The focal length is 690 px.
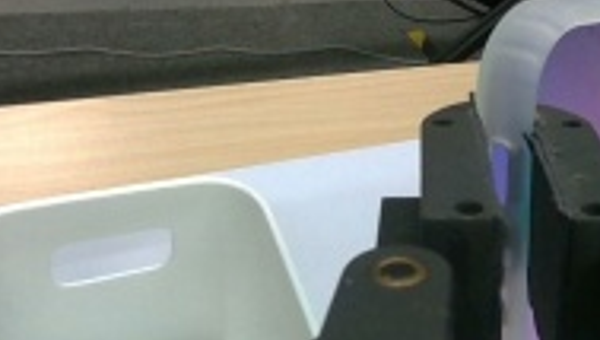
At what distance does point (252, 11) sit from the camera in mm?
1665

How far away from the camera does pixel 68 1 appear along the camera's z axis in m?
1.575

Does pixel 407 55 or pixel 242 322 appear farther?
pixel 407 55

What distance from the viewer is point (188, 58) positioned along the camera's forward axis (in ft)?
4.945

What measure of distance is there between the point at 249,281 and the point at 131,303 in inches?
1.80

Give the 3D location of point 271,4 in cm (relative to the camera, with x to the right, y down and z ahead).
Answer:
(-6.5, -40.3, 170.0)

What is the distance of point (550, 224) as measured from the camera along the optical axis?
0.269 ft

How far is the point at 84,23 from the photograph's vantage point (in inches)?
60.08

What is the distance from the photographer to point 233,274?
10.97 inches

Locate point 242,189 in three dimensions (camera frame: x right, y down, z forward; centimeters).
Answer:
(-1.9, 0.6, 25.7)

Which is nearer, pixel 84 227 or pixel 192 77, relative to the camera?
pixel 84 227

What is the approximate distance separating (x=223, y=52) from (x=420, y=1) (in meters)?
0.602

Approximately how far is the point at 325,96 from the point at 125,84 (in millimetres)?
1004

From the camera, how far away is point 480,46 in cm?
148.2

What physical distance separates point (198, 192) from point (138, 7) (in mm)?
1426

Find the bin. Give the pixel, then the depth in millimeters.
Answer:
(112,319), 283 millimeters

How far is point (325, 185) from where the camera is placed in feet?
1.312

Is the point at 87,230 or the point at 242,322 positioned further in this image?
the point at 242,322
